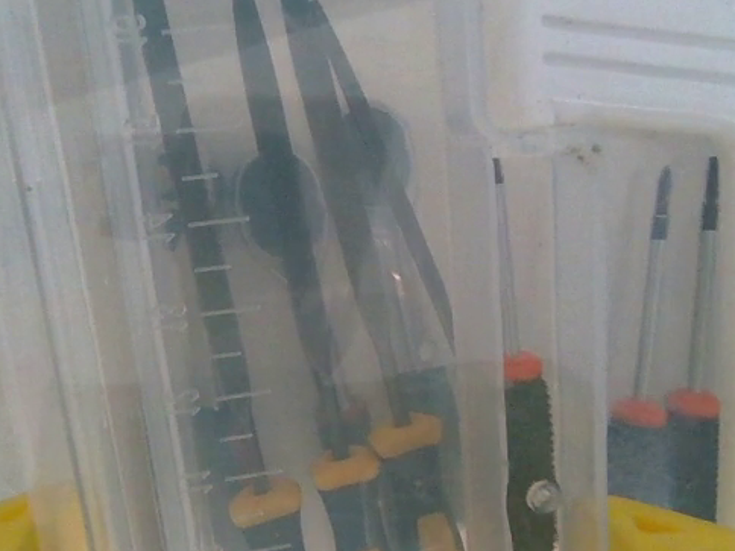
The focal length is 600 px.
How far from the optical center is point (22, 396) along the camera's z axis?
173 mm

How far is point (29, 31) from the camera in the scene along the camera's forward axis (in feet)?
0.520

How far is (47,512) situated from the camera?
7.4cm

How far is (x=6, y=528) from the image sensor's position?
0.072 metres
